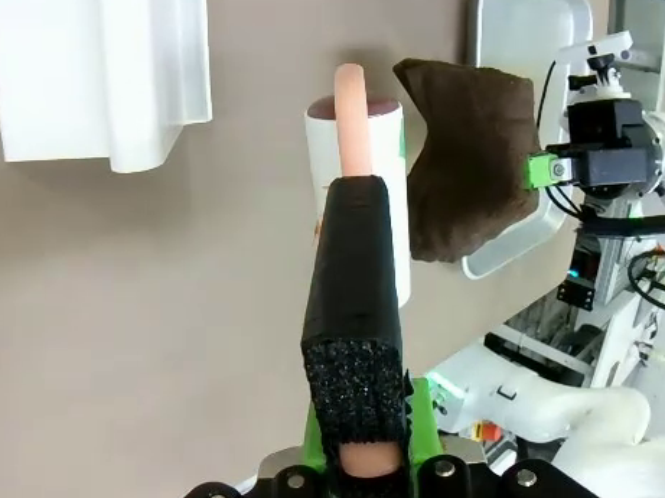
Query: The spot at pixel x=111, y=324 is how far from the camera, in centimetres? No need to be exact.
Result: 34 centimetres
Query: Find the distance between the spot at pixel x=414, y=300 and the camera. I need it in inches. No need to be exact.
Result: 23 inches
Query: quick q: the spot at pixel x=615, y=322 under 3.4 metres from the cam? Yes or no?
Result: yes
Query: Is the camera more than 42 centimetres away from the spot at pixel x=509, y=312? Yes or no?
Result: yes
